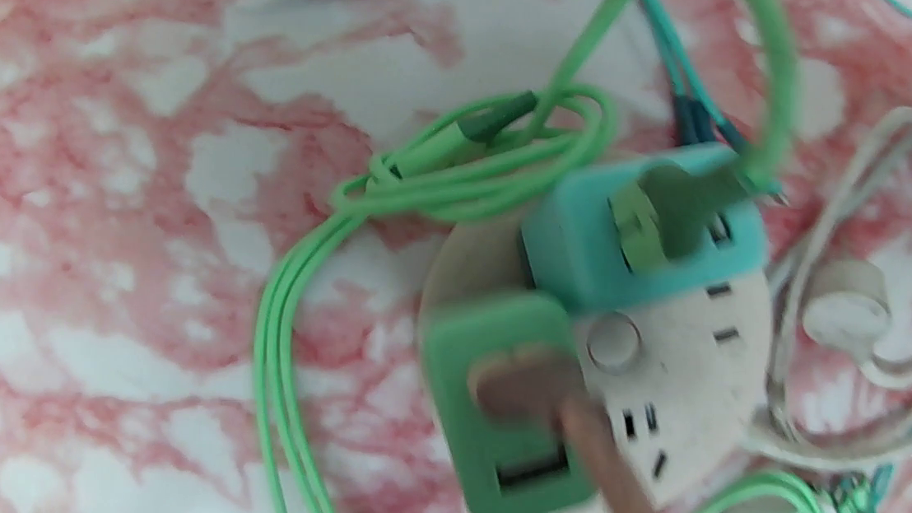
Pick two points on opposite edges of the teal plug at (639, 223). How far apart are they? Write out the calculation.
Physical size ≈ 2.5 cm
Edge pixels: (625, 159), (658, 301)
Size in the image = √((658 - 625)² + (301 - 159)²) = 146 px
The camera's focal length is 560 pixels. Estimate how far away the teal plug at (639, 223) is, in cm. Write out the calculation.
Distance = focal length × physical size / size in the image = 560 × 2.5 / 146 = 9.6 cm
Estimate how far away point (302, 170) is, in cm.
15.5
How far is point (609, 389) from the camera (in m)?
0.138
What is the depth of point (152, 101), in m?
0.146
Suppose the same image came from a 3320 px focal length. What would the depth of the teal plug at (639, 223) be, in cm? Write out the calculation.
Distance = focal length × physical size / size in the image = 3320 × 2.5 / 146 = 56.8 cm
